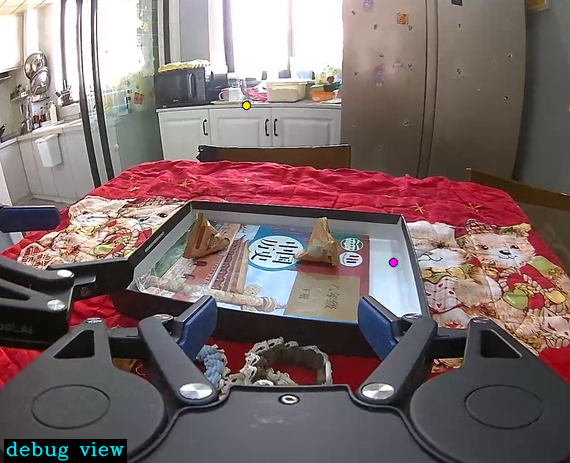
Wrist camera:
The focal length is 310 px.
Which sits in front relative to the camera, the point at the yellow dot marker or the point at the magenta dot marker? The point at the magenta dot marker.
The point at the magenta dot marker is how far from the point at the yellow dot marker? 1.747m.
